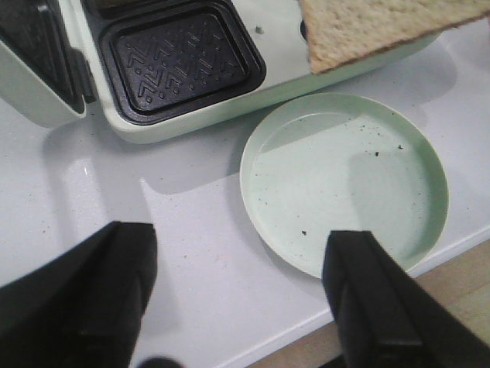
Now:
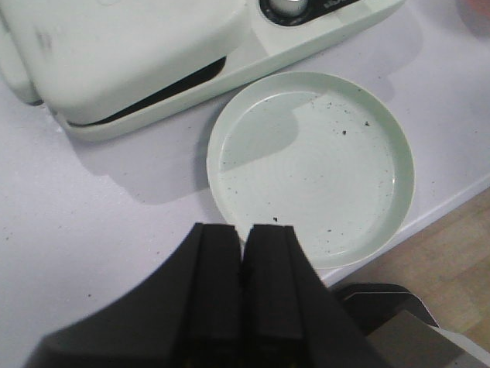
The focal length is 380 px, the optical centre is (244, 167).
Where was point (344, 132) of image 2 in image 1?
[376, 154]
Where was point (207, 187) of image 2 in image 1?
[238, 196]
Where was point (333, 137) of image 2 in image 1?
[365, 157]
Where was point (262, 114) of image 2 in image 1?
[295, 132]
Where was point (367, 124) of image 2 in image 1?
[400, 147]
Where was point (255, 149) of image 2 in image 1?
[287, 164]
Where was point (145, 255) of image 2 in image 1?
[172, 257]
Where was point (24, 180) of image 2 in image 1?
[67, 178]
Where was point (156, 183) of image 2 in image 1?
[189, 189]
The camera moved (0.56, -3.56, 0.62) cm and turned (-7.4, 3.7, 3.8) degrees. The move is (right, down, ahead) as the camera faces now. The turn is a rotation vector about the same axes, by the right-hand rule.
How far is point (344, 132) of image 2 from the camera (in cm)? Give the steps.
In image 1: (376, 154)
Lens distortion: small
With the camera's turn undone = (376, 154) rotated by (7.4, -3.7, -3.8) degrees = (348, 97)
Disparity in y = 97 − 132 = -35 px
Pixels from centre = 97 − 167 = -70 px
Depth = (focal length × move down − pixels from centre × move ahead) ÷ disparity = (380 × (-3.56) − (-70) × 0.62) ÷ (-35) = (-1352.8 − (-43.4)) ÷ (-35) = -1309.4 ÷ (-35) = 37.4 cm
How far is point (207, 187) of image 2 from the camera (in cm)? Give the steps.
In image 1: (238, 196)
Lens distortion: small
With the camera's turn undone = (238, 196) rotated by (7.4, -3.7, -3.8) degrees = (214, 148)
Disparity in y = 148 − 187 = -39 px
Pixels from centre = 148 − 167 = -19 px
Depth = (focal length × move down − pixels from centre × move ahead) ÷ disparity = (380 × (-3.56) − (-19) × 0.62) ÷ (-39) = (-1352.8 − (-11.78)) ÷ (-39) = -1341.02 ÷ (-39) = 34.4 cm
